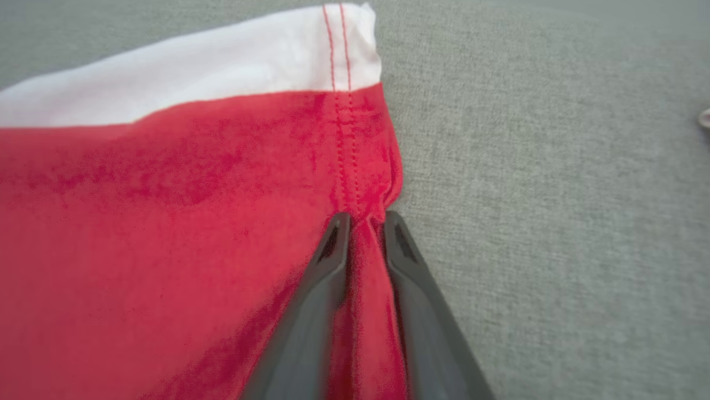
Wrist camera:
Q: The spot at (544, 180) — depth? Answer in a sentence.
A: From where the picture was taken, the spot at (544, 180) is about 9 centimetres away.
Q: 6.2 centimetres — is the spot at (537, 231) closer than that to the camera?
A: no
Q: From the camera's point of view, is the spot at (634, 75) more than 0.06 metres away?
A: yes
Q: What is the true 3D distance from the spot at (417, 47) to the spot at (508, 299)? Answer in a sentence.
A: The direct distance between the spot at (417, 47) and the spot at (508, 299) works out to 10 centimetres.
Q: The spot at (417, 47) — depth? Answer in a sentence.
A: The camera sees the spot at (417, 47) at a depth of 12 centimetres.
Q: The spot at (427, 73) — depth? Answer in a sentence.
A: The estimated depth of the spot at (427, 73) from the camera is 11 centimetres.
